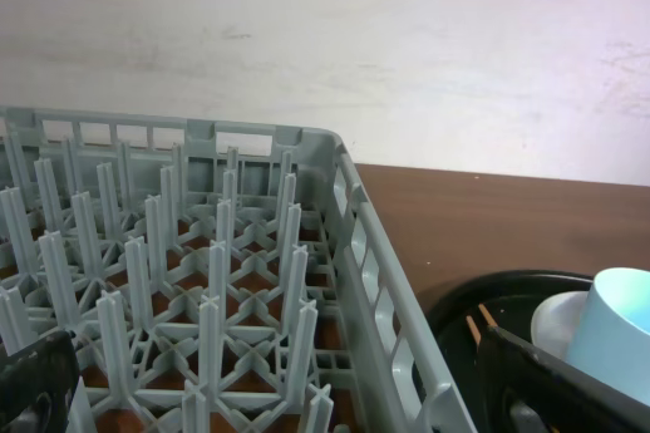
the light blue cup lateral position vs fingertips ... Right 20.5 centimeters.
the light blue cup along-axis offset from the gripper tips ... 10.9 centimeters.
